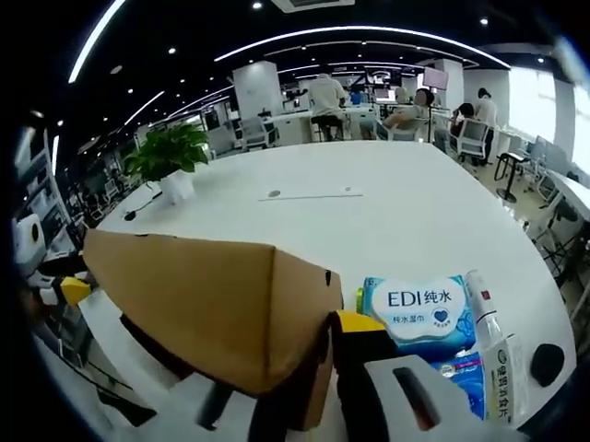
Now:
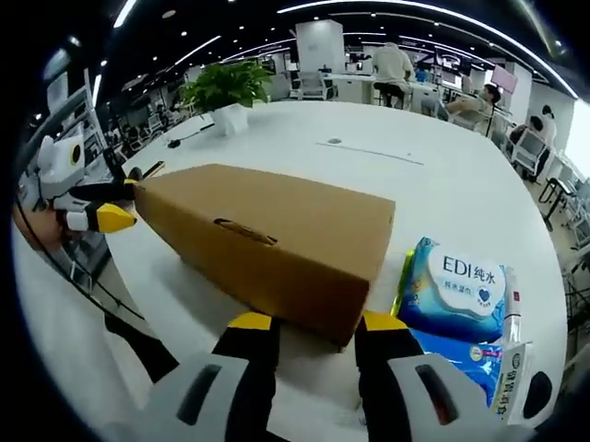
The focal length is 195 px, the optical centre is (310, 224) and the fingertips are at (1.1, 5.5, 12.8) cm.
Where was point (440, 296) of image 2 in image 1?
[391, 331]
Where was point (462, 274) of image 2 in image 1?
[411, 304]
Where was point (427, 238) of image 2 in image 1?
[370, 277]
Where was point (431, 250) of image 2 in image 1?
[375, 289]
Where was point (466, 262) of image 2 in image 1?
[413, 291]
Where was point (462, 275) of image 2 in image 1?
[411, 305]
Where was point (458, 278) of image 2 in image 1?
[407, 309]
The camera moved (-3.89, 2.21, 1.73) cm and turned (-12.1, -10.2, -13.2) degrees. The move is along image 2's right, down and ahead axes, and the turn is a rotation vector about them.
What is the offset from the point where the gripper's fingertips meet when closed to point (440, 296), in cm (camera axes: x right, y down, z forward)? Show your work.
Same point in image 1: (391, 331)
Lens distortion: too large to triangulate
Estimated depth ≈ 14.6 cm
Right of the camera ≈ 12.3 cm
Down from the camera ≈ 6.8 cm
From the fingertips = (right, down, depth) − fingertips = (12.3, 6.8, 14.6) − (1.1, 5.5, 12.8) = (11.2, 1.3, 1.8) cm
Would the fingertips close on that exact spot? no
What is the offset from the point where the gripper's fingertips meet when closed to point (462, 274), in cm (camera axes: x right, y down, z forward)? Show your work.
Same point in image 1: (411, 304)
Lens distortion: too large to triangulate
Estimated depth ≈ 15.1 cm
Right of the camera ≈ 15.7 cm
Down from the camera ≈ 5.2 cm
From the fingertips = (right, down, depth) − fingertips = (15.7, 5.2, 15.1) − (1.1, 5.5, 12.8) = (14.6, -0.3, 2.3) cm
Would the fingertips close on that exact spot? no
